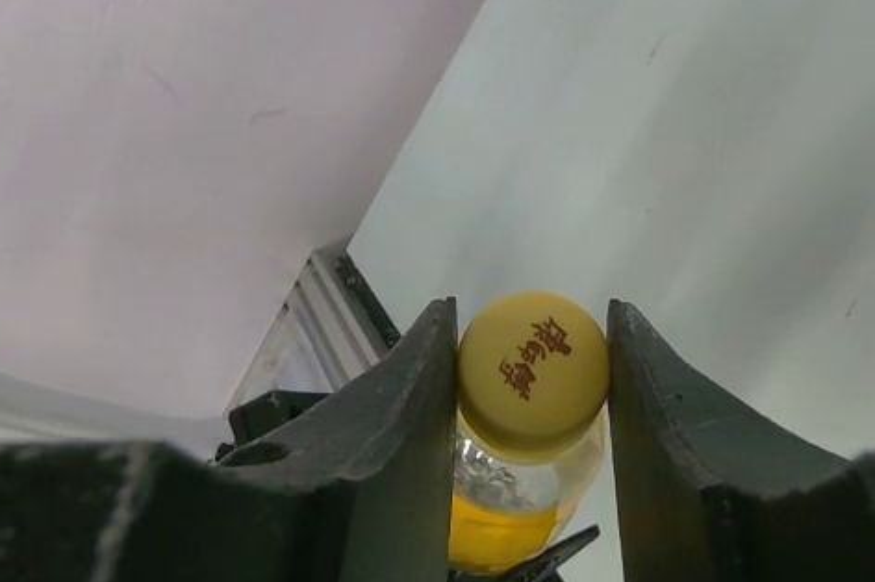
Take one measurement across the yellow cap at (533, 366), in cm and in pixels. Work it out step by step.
Real span ≈ 3.1 cm
Edges: (533, 291), (533, 460)
Apparent span = 460 - 291 = 169 px
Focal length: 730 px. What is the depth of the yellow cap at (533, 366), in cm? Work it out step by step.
Distance from the camera = focal length * real span / apparent span = 730 * 3.1 / 169 = 13.4 cm
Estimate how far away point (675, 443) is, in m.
0.079
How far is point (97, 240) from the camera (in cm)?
68.0
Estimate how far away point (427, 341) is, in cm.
11.7
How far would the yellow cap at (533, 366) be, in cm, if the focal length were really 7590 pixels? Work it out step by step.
Distance from the camera = focal length * real span / apparent span = 7590 * 3.1 / 169 = 139.2 cm
